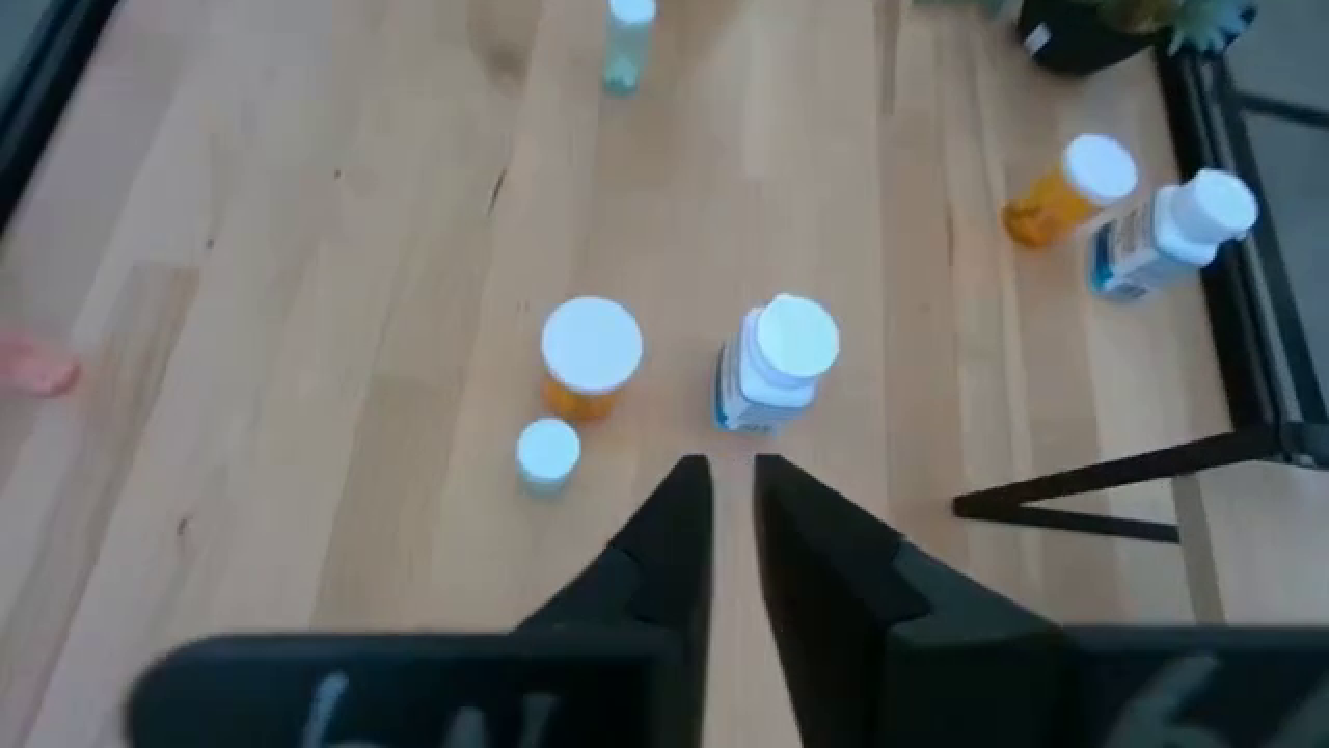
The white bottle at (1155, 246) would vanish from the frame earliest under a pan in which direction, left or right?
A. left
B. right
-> A. left
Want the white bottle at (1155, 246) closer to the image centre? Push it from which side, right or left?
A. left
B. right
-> B. right
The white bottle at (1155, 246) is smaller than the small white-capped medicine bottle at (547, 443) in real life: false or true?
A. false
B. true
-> A. false
